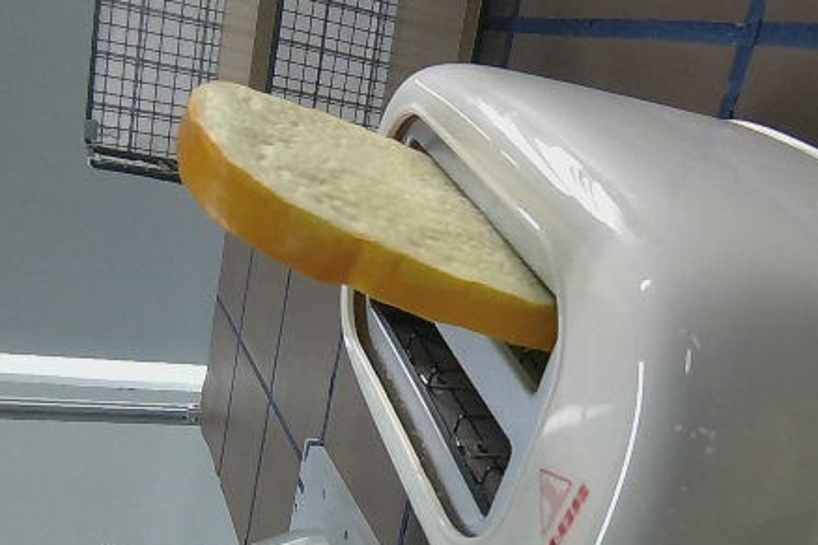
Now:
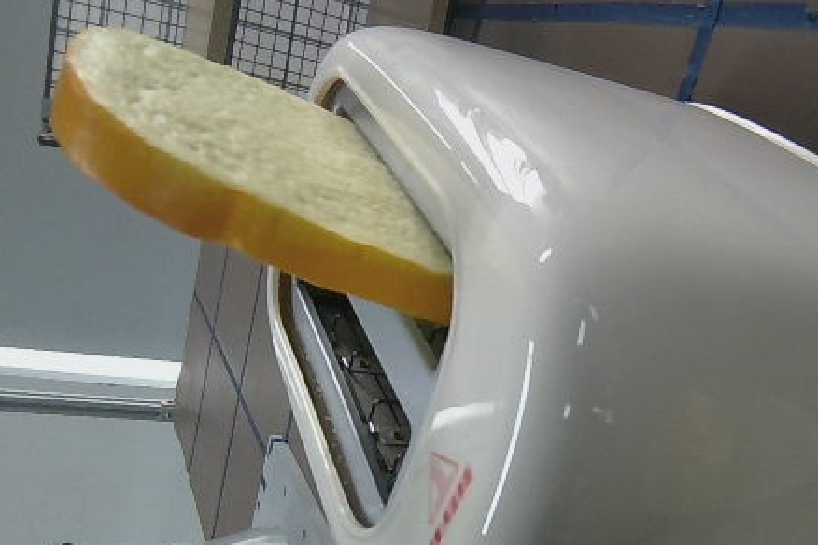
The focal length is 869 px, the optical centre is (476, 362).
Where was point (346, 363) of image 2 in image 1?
[425, 379]
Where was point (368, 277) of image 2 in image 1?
[473, 309]
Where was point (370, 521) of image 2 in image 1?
[472, 531]
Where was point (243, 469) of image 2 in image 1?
[277, 472]
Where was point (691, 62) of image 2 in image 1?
[732, 79]
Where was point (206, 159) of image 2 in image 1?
[332, 211]
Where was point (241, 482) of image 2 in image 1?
[276, 484]
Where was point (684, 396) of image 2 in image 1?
[779, 417]
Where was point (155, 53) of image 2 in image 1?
[260, 105]
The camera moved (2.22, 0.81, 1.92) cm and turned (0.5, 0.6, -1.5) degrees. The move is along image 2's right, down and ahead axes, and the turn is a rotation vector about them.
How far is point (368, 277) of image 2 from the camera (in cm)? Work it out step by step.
In image 1: (473, 309)
Lens distortion: small
With the camera's turn undone = (473, 309) rotated by (-0.5, -0.6, 1.5) degrees = (465, 316)
Parallax in x = 465 - 368 = 97 px
Pixels from centre = 465 - 476 = -11 px
Depth = (focal length * move right - pixels from centre * move ahead) / parallax = (869 * 2.22 - (-11) * 1.92) / 97 = (1929.18 - (-21.12)) / 97 = 1950.3 / 97 = 20.1 cm
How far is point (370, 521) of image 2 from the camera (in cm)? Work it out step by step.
In image 1: (472, 531)
Lens distortion: small
With the camera's turn undone = (472, 531) rotated by (-0.5, -0.6, 1.5) degrees = (458, 539)
Parallax in x = 458 - 370 = 88 px
Pixels from centre = 458 - 476 = -18 px
Depth = (focal length * move right - pixels from centre * move ahead) / parallax = (869 * 2.22 - (-18) * 1.92) / 88 = (1929.18 - (-34.56)) / 88 = 1963.74 / 88 = 22.3 cm
